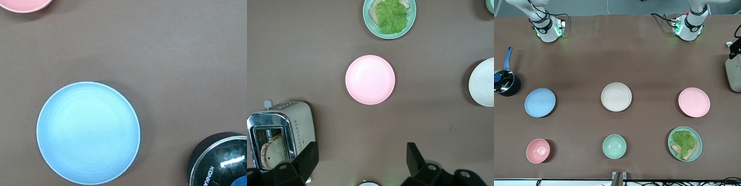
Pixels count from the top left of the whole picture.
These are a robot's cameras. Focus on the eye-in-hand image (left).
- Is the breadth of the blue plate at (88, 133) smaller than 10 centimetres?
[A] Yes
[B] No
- B
